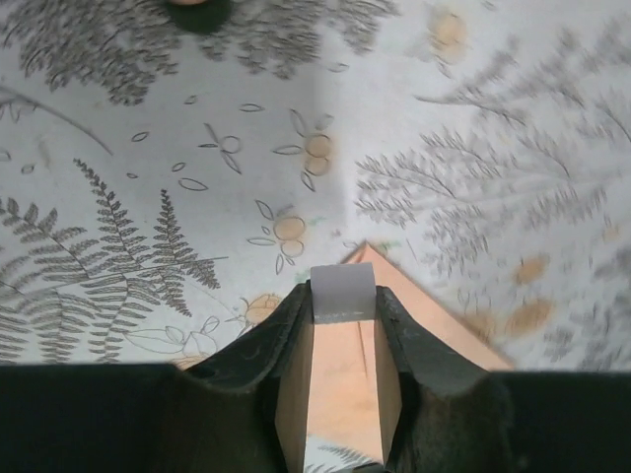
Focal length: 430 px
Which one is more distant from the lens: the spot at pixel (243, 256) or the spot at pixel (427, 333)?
spot at pixel (243, 256)
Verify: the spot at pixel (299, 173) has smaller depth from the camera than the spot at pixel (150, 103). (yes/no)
no
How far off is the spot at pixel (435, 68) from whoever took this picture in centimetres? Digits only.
15.1
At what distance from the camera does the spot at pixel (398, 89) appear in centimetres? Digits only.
15.3
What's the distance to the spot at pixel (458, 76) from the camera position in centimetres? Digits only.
15.4
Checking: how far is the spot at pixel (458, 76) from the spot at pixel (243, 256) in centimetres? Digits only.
11.1
